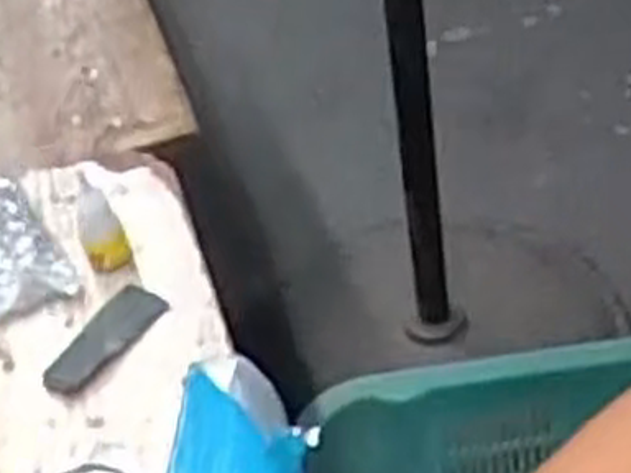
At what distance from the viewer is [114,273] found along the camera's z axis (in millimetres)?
778

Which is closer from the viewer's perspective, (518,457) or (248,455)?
(248,455)

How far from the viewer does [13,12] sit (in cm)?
150.5

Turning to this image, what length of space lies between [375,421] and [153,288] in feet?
2.527

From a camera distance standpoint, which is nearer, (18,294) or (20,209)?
(18,294)

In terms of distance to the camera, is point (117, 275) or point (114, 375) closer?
point (114, 375)

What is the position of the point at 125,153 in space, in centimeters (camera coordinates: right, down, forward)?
(-14.5, -6.4, 97.9)

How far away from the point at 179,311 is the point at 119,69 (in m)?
0.537

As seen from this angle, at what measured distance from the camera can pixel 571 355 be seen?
1.523 meters

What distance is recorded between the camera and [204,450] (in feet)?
2.007

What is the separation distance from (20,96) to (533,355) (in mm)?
691

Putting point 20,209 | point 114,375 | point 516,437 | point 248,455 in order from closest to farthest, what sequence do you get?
point 248,455 < point 114,375 < point 20,209 < point 516,437

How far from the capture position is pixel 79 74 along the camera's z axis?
1.229 metres

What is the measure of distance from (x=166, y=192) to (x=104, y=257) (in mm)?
122

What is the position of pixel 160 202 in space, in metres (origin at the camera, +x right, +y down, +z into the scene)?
(-0.106, -0.023, 0.872)

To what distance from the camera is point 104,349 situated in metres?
0.706

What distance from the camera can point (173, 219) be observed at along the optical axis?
847 mm

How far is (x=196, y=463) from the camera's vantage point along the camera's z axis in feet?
1.987

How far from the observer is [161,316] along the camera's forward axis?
0.732 metres

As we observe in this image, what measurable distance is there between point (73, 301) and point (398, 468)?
869 millimetres

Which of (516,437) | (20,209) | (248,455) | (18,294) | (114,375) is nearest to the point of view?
(248,455)

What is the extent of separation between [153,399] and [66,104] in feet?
1.721

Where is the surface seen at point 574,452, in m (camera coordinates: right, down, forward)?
(0.074, 0.061, 0.358)
